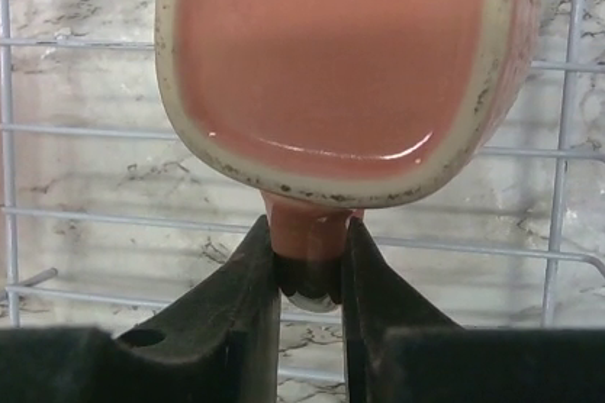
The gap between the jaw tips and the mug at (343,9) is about 8.4 cm.
